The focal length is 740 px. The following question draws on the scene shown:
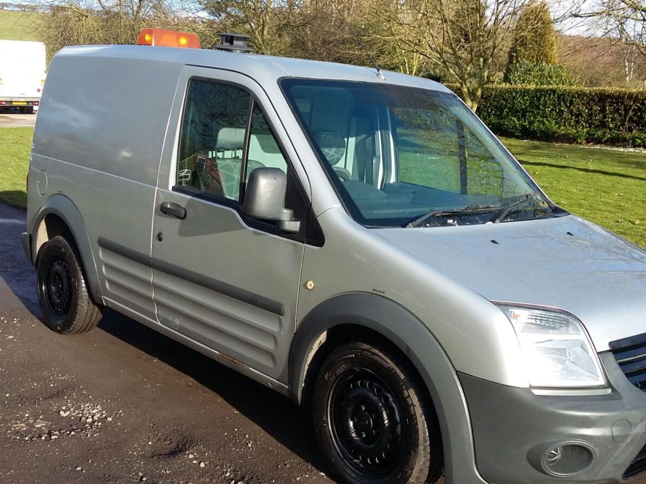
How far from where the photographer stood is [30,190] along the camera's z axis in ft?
18.9

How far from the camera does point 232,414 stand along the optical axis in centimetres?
429

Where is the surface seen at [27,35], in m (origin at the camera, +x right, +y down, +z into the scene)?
(-19.28, -13.51, 48.94)

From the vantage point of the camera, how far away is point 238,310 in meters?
3.89

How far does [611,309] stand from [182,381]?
2784mm

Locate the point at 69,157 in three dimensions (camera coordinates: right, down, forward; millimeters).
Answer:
(-1758, -587, 5194)

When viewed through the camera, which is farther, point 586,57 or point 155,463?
point 586,57

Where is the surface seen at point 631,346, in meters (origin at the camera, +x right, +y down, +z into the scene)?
(1.27, 0.43, 3.00)

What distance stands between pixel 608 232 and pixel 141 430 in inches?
110

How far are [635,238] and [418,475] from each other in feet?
24.3

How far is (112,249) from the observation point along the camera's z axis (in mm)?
4796

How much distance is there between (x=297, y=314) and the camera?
11.7 feet

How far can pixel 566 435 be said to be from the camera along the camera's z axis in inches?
109

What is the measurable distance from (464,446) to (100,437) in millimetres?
2022

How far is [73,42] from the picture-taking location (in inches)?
1476

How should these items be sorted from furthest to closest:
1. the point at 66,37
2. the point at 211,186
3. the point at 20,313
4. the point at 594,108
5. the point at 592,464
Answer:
the point at 66,37 → the point at 594,108 → the point at 20,313 → the point at 211,186 → the point at 592,464

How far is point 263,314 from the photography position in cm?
376

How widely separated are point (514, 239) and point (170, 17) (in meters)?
27.1

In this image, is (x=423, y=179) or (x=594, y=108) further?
(x=594, y=108)

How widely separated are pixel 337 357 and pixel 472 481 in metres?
0.82

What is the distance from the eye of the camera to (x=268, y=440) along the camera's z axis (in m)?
3.98

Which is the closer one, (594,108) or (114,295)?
(114,295)

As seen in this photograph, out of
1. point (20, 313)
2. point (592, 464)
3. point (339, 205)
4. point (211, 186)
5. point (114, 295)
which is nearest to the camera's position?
point (592, 464)
